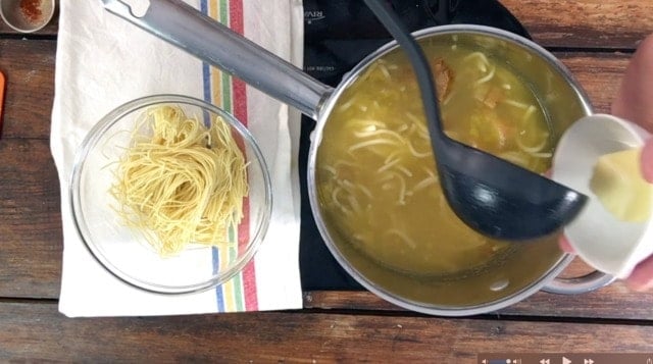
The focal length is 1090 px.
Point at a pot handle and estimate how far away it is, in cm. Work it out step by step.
Location: (579, 283)
Endpoints: (542, 290), (615, 277)
Apparent size = √((615 − 542)² + (290 − 277)²) = 74 px
Physical size ≈ 6.6 cm
Distance = focal length × physical size / apparent size = 1090 × 6.6 / 74 = 97.2 cm
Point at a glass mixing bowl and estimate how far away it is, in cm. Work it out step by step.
Location: (132, 240)
Endpoints: (77, 154), (248, 260)
Apparent size = √((248 − 77)² + (260 − 154)²) = 201 px
Physical size ≈ 19.0 cm
Distance = focal length × physical size / apparent size = 1090 × 19.0 / 201 = 103.0 cm
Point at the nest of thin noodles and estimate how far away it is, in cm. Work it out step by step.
Location: (181, 180)
Endpoints: (168, 106), (191, 243)
Apparent size = √((191 − 168)² + (243 − 106)²) = 139 px
Physical size ≈ 12.7 cm
Distance = focal length × physical size / apparent size = 1090 × 12.7 / 139 = 99.6 cm
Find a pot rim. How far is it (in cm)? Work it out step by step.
Location: (319, 135)
Endpoints: (411, 310), (460, 24)
Apparent size = √((460 − 411)² + (310 − 24)²) = 290 px
Physical size ≈ 24.2 cm
Distance = focal length × physical size / apparent size = 1090 × 24.2 / 290 = 91.0 cm
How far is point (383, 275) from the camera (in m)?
0.94
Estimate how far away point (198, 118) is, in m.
1.02
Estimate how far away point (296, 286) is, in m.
1.03
